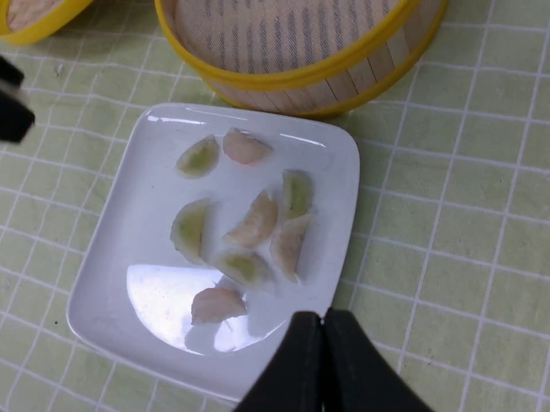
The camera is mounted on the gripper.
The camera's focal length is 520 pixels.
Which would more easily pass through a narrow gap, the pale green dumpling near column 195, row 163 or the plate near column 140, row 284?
the pale green dumpling

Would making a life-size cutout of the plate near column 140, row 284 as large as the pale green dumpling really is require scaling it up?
no

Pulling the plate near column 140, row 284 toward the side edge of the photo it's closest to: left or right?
left

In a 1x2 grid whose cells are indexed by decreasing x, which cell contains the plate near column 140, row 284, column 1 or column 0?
column 1

